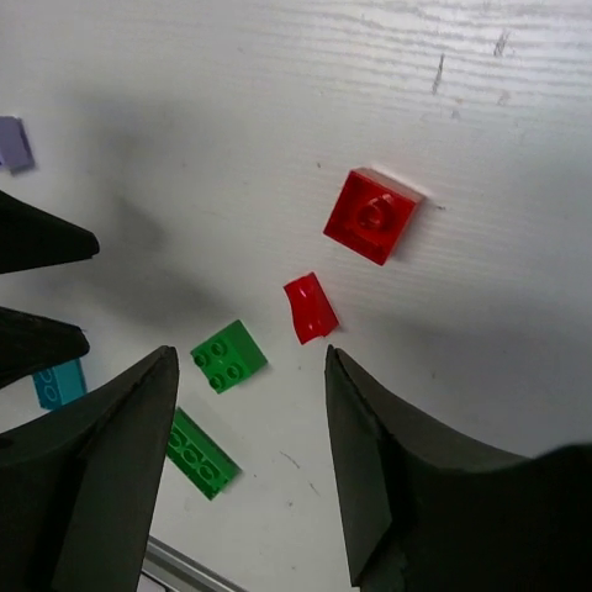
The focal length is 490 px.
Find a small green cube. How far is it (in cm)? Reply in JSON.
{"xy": [228, 358], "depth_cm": 27.9}
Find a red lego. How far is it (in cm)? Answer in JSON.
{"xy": [374, 209], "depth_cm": 20.9}
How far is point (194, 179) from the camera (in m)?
0.273
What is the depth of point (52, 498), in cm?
6.5
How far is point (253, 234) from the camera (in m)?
0.267
